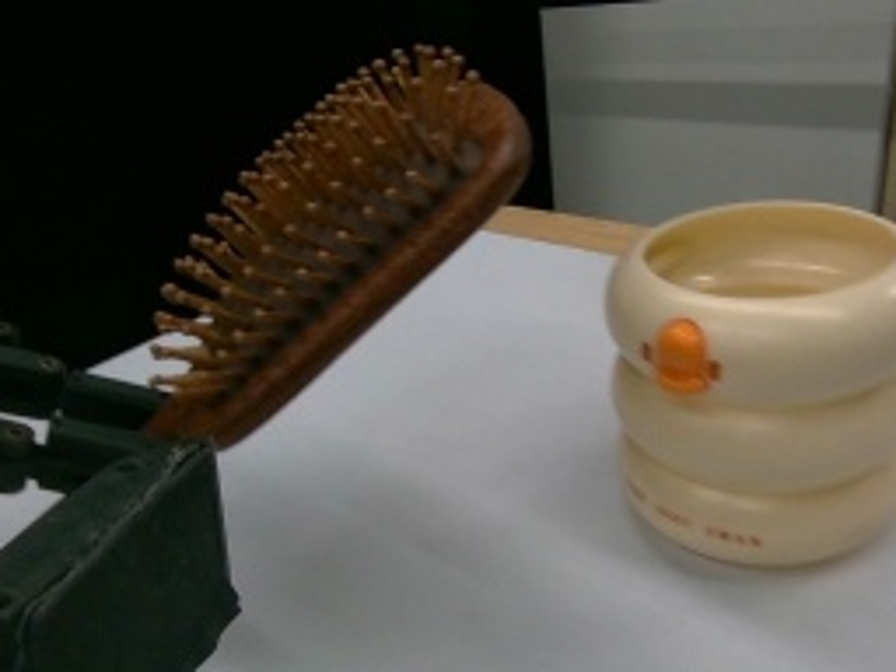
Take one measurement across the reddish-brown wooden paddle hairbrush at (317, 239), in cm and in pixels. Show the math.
Physical span ≈ 12.8 cm
Edge pixels: (157, 385), (486, 86)
Apparent span = √((486 - 157)² + (385 - 86)²) = 445 px
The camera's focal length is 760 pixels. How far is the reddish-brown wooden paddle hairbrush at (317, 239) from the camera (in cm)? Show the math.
Distance = focal length · physical span / apparent span = 760 · 12.8 / 445 = 21.9 cm
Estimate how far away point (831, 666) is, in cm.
22.3
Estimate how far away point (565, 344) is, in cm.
41.1
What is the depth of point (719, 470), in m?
0.235
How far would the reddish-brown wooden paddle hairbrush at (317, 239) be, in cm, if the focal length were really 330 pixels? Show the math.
Distance = focal length · physical span / apparent span = 330 · 12.8 / 445 = 9.5 cm
